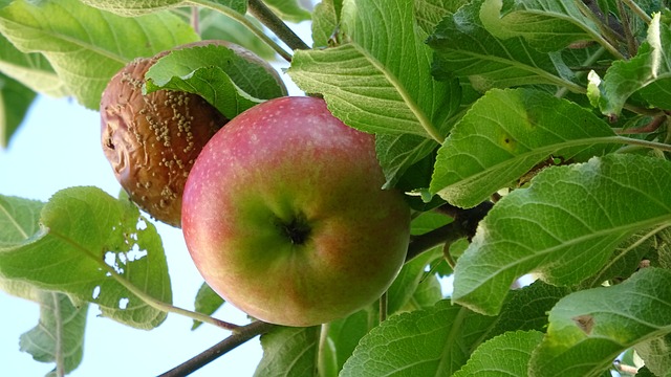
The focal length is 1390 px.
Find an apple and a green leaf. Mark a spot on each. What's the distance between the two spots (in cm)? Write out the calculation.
Apple: at (293, 216), depth ~ 46.1 cm
Green leaf: at (514, 142), depth ~ 42.0 cm
Gap across the image ~ 7.2 cm
Depth gap = 46.1 - 42.0 = 4.1 cm
Straight-line distance = sqrt(gap across the image**2 + depth gap**2) = sqrt(7.2**2 + 4.1**2) = 8.3 cm
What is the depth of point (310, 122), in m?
0.461
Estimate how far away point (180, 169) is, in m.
0.512
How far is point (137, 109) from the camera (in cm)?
51.6
